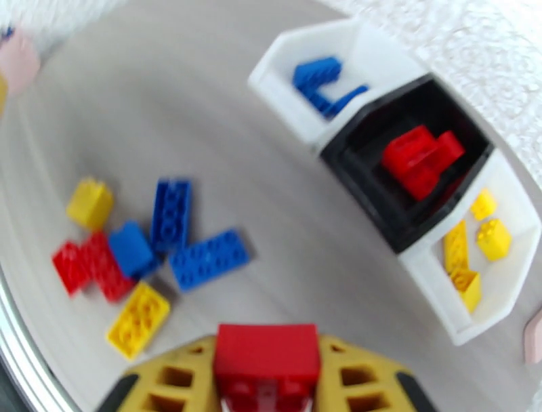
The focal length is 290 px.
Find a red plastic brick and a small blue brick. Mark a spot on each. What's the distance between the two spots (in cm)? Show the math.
Red plastic brick: pixel (74, 275), depth ≈ 21.0 cm
Small blue brick: pixel (204, 261), depth ≈ 22.9 cm
Offset in the image plane ≈ 12.9 cm
Depth offset = 22.9 - 21.0 = 1.9 cm
Straight-line distance = √(offset in the image plane² + depth offset²) = √(12.9² + 1.9²) = 13.0 cm
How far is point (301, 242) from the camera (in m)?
0.260
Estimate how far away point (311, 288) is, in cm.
24.5
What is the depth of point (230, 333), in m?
0.080
